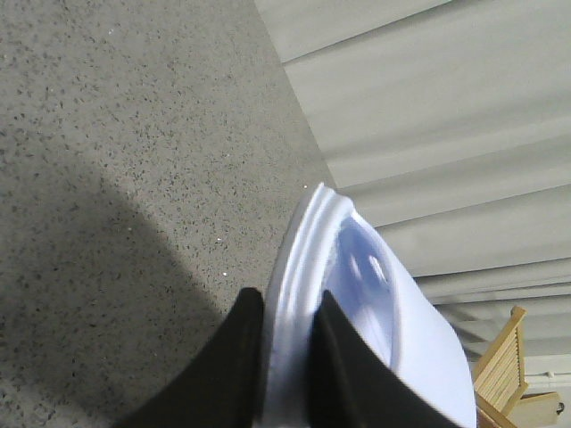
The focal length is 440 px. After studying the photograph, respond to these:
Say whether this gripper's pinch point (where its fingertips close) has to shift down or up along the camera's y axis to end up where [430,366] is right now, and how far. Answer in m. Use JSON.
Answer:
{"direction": "down", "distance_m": 0.024}

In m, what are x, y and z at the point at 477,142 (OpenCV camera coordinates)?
(0.279, -0.078, 0.643)

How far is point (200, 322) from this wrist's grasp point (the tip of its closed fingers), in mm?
203

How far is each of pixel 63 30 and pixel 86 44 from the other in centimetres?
1.5

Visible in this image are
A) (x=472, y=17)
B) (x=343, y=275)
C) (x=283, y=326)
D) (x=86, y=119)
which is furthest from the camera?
(x=472, y=17)

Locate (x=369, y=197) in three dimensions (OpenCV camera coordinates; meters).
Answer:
(0.149, 0.002, 0.782)

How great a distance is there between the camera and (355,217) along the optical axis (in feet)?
0.509

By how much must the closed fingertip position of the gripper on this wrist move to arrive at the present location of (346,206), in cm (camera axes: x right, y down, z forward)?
(1.9, -3.0, 1.8)

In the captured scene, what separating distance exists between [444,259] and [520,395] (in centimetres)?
60.1

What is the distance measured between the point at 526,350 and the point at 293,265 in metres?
1.266

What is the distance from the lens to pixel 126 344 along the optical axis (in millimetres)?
235

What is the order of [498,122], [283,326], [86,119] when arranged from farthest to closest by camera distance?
[498,122], [86,119], [283,326]

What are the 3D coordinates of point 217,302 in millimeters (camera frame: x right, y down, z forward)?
(-51, 79, 327)

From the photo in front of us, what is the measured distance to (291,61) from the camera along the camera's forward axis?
1.884ft

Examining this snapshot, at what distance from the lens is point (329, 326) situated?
92 millimetres

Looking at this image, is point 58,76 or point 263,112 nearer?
point 58,76

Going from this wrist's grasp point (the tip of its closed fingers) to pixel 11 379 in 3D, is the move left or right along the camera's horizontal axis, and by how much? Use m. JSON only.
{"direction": "left", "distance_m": 0.108}

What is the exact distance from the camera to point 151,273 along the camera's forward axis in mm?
264

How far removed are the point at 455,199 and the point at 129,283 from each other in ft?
2.057

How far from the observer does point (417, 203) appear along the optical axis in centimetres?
76.8

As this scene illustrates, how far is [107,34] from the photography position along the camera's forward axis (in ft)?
0.871

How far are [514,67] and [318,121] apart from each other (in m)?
0.267

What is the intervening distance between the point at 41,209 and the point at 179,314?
116mm

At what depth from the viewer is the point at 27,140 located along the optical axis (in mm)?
202

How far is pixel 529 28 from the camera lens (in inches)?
20.16

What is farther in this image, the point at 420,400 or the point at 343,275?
the point at 343,275

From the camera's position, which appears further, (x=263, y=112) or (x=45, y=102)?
(x=263, y=112)
